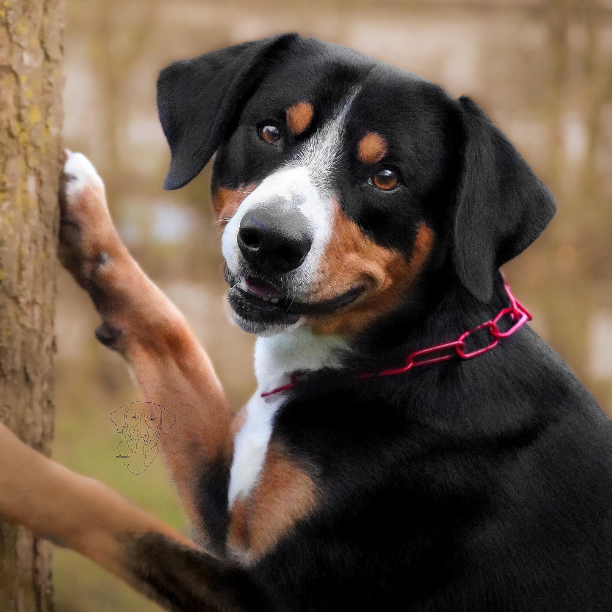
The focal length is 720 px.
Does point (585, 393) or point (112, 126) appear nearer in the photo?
point (585, 393)

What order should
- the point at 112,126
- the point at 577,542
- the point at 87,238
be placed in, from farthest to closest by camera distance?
the point at 112,126, the point at 87,238, the point at 577,542

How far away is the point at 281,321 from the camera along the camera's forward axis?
2287 millimetres

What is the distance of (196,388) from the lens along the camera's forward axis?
8.61 ft

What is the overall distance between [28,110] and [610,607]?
2.32 meters

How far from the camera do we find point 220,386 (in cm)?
269

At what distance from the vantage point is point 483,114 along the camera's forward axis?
7.38 feet

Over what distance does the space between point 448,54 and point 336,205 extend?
3.48m

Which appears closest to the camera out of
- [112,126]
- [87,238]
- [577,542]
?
[577,542]

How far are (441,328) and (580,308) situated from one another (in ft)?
12.6

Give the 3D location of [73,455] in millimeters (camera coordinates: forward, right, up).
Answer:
(4188, -1350, -869)

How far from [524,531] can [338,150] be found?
128 centimetres

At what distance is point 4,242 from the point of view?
88.7 inches

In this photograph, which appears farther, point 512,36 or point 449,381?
point 512,36

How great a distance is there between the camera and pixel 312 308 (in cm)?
224

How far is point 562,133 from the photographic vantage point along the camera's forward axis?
541 cm

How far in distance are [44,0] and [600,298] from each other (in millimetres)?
4851

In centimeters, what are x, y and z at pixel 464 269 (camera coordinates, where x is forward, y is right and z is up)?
(215, 47, 11)

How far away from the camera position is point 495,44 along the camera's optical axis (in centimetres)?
530

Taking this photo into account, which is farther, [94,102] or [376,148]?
[94,102]

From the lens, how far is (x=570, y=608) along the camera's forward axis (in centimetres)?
211

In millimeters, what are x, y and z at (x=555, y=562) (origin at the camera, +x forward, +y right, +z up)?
(2125, 735, -755)

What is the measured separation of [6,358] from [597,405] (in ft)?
6.24
